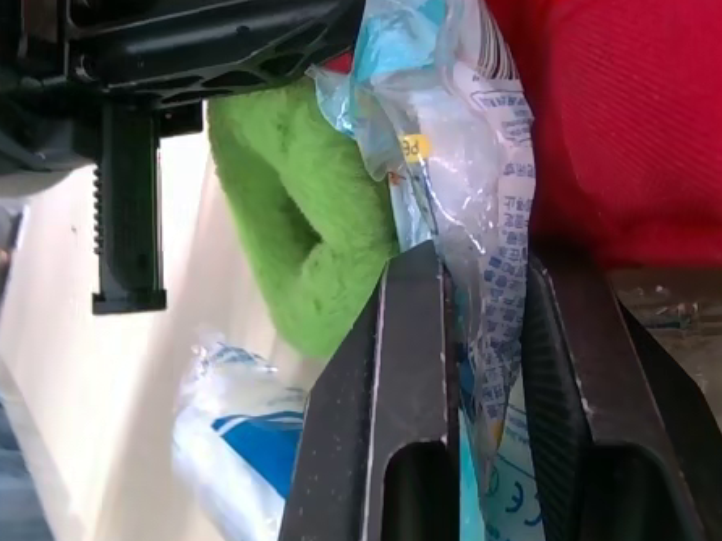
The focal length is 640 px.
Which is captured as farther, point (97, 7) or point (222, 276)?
point (222, 276)

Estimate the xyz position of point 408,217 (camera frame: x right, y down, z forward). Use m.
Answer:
(0.007, -0.007, 0.088)

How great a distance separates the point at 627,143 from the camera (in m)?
0.07

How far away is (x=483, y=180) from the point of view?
75 mm

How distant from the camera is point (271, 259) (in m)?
0.16

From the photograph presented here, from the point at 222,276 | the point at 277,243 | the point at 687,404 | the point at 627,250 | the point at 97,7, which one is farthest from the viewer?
the point at 222,276

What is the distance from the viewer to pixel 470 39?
7.4 centimetres

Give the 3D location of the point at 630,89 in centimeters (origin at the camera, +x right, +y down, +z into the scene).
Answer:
(3.2, -2.2, 7.2)

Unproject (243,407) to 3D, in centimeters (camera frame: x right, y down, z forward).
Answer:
(-3.1, 3.6, 17.2)

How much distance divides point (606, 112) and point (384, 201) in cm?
6.2

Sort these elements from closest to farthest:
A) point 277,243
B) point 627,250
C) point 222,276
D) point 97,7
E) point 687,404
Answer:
point 687,404 → point 627,250 → point 97,7 → point 277,243 → point 222,276

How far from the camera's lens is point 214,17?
0.358 ft

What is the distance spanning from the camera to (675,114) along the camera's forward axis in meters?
0.07

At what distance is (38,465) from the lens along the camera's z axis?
1.454 ft

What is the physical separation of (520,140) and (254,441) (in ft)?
0.37

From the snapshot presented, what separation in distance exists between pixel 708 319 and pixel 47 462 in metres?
0.44

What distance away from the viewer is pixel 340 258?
5.50 inches

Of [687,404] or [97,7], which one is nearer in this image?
[687,404]

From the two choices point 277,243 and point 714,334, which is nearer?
point 714,334

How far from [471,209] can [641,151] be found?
2.2cm

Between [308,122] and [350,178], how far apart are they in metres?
0.01

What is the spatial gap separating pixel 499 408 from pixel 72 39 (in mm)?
101

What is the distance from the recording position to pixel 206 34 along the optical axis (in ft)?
0.37
